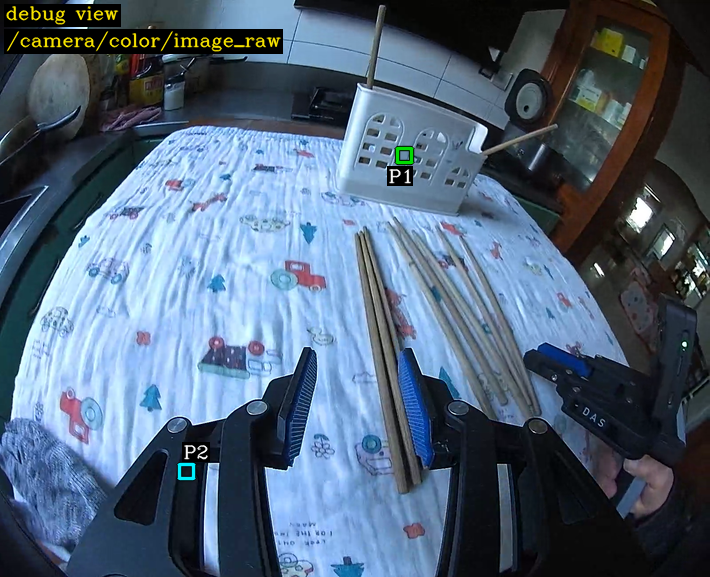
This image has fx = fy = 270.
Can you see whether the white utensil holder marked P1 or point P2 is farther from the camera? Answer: The white utensil holder marked P1
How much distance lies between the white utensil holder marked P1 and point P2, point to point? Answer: About 0.353 m
